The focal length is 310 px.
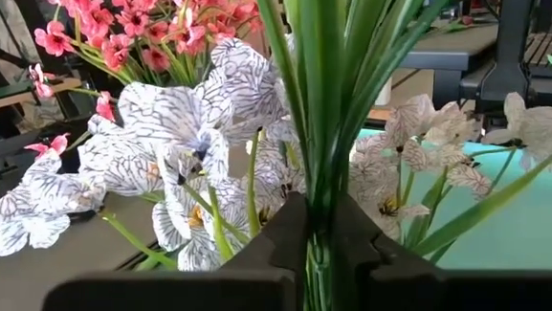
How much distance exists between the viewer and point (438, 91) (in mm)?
891

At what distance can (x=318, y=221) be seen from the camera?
9.2 cm

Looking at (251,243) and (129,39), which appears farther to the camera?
(129,39)

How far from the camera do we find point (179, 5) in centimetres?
33.2

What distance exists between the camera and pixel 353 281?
0.207 ft

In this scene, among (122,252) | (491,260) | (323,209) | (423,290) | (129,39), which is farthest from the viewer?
(122,252)

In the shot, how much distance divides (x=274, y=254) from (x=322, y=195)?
0.036 meters

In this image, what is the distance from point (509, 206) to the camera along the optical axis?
45.9cm

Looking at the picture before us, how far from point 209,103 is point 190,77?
275mm

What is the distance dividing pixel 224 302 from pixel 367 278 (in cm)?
3.2

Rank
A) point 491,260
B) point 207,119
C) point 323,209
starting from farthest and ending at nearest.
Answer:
point 491,260 > point 207,119 > point 323,209

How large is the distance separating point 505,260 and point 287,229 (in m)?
0.432

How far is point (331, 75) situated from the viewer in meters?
0.084

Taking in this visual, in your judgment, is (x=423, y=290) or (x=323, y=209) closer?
(x=423, y=290)

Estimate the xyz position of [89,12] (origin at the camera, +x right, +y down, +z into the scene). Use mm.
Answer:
(-187, -143, 310)

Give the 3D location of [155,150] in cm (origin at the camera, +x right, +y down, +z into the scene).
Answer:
(-4.6, -0.2, 11.9)

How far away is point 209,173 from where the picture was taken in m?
0.118

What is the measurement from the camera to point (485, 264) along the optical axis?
379 mm

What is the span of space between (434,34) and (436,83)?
259mm

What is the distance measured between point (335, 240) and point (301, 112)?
1.52 inches

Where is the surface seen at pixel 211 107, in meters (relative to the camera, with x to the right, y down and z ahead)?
(-0.024, -0.018, 0.115)

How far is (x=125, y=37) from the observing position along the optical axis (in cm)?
33.0

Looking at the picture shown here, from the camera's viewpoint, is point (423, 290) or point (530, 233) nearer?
point (423, 290)
